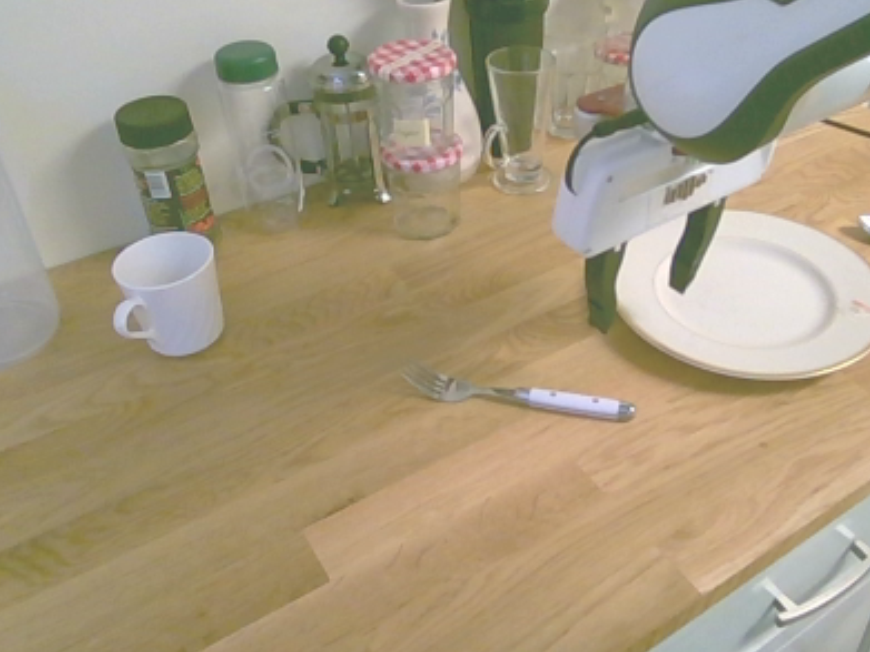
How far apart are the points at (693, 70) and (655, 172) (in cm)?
18.2
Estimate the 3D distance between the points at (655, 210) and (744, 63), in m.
0.222
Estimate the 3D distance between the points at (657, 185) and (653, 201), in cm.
1.2
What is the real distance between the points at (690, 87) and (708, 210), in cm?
26.7
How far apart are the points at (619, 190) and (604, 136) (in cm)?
4.3
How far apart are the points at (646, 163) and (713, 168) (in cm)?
7.9
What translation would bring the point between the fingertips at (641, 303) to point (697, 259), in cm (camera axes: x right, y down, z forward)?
4.4, -3.7, -0.7
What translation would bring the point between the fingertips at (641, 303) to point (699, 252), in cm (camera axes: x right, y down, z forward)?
4.5, -4.2, -1.1
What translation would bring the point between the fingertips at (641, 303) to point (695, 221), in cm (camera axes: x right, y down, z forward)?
3.8, -6.6, -2.7
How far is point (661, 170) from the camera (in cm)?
60.4
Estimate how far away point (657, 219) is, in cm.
63.0
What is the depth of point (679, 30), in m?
0.423
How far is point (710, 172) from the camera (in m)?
0.639
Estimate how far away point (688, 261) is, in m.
0.715
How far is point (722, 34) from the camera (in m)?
0.408
